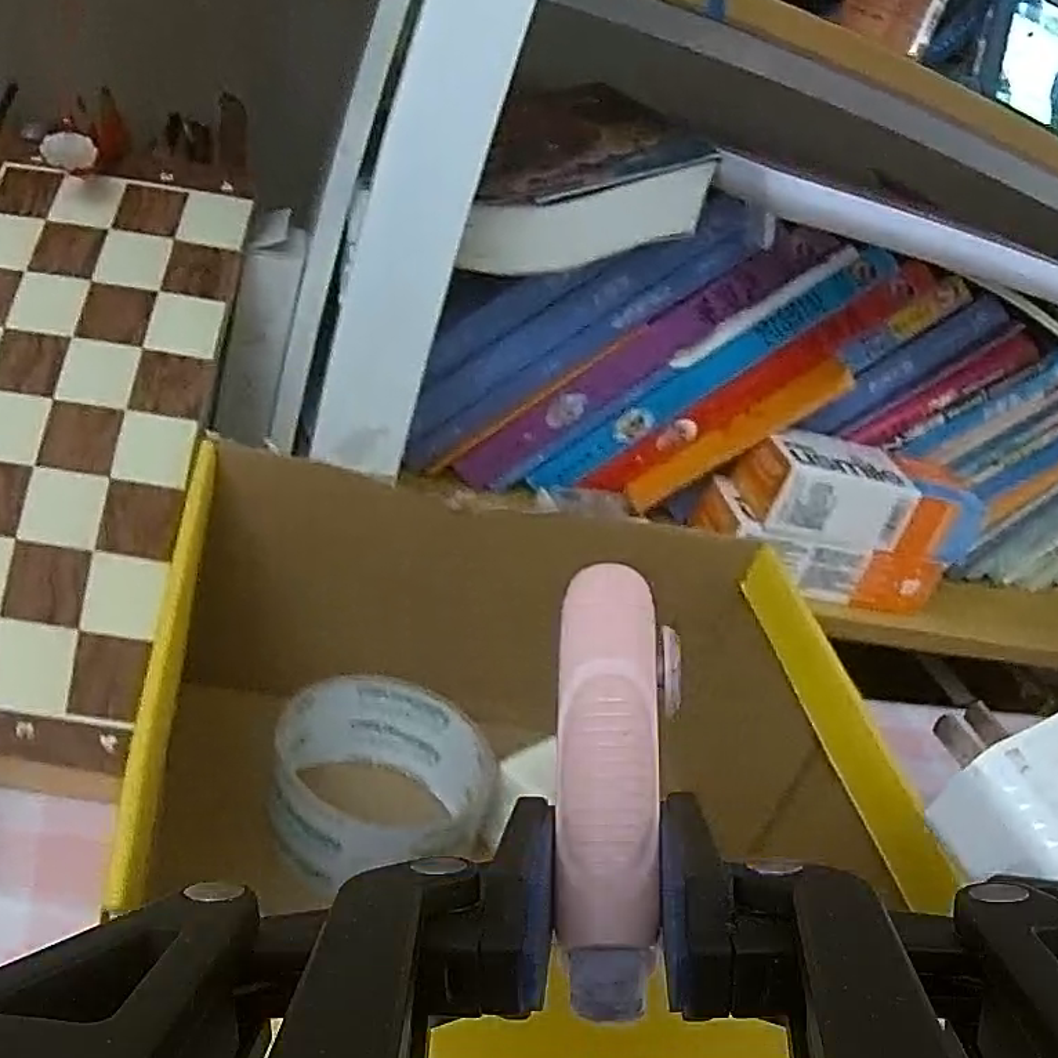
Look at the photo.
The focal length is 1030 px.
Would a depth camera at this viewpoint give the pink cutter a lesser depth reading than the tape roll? yes
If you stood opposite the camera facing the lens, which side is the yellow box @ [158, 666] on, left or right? right
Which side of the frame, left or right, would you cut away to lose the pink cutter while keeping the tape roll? right
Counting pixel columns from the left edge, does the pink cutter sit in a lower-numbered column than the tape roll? no
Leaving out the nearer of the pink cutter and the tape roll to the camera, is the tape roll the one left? yes
